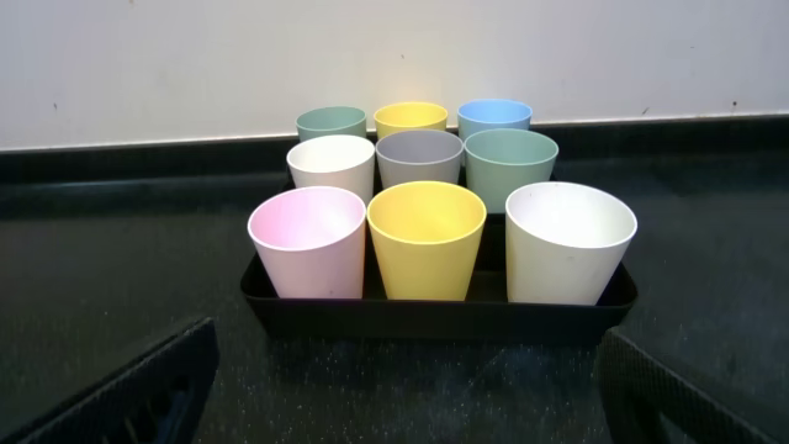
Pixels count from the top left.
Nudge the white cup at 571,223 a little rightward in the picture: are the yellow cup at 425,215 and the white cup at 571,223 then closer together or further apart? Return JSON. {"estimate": "further apart"}
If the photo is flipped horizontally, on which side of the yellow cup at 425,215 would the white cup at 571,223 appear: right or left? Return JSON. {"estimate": "left"}
